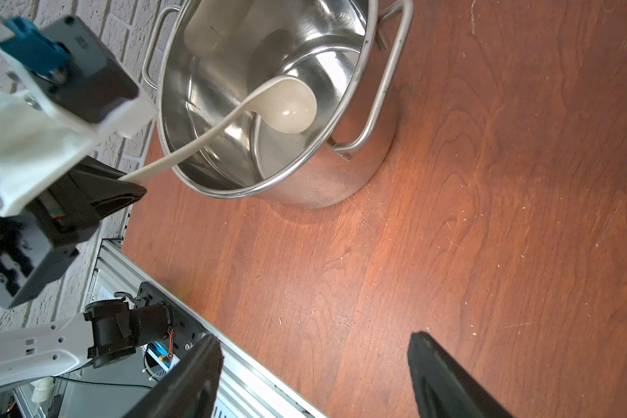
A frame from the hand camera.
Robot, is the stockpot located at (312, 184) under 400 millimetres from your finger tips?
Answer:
yes
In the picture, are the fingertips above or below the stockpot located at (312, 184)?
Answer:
below
